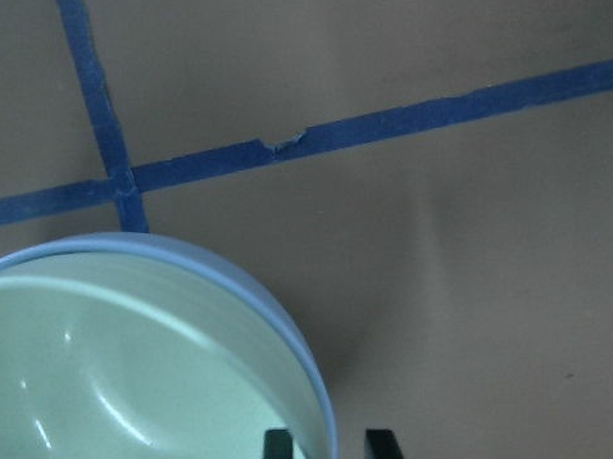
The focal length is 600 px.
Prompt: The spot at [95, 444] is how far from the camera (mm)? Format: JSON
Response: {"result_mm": 221}

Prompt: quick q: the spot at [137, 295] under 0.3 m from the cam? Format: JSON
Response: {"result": true}

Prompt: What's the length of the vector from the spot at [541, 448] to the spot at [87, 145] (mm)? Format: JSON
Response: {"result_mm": 212}

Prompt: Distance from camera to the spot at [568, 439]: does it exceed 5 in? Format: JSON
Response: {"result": true}

